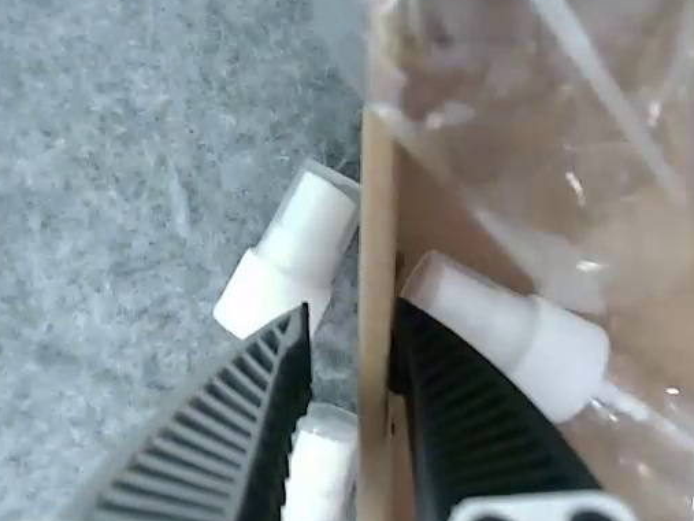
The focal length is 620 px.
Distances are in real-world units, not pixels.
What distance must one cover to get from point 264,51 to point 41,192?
3.10 inches

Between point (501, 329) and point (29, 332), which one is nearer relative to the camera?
point (501, 329)

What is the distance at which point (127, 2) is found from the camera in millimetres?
183

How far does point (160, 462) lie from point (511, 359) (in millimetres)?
82

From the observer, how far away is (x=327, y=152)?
183 millimetres

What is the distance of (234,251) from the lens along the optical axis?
18.7 cm

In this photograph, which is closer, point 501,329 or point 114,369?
point 501,329

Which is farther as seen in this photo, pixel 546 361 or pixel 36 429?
pixel 36 429

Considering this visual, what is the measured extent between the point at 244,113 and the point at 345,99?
0.030 metres

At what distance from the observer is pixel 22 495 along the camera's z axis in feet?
0.652

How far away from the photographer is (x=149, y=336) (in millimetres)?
191

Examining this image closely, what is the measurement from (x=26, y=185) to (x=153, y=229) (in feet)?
0.131

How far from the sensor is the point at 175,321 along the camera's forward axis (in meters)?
0.190

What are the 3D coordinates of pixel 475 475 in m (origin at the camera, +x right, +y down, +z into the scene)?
(0.018, 0.030, 0.087)

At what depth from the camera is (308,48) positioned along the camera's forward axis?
0.592ft

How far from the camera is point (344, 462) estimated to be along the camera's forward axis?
162mm

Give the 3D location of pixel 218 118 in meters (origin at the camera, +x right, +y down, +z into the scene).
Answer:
(-0.038, -0.042, 0.184)

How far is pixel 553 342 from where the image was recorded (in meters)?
0.142

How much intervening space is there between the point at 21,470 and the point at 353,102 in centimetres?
15.3

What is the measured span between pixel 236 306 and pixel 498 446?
9.3 centimetres

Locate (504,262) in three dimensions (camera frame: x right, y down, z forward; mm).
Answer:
(42, 1, 163)
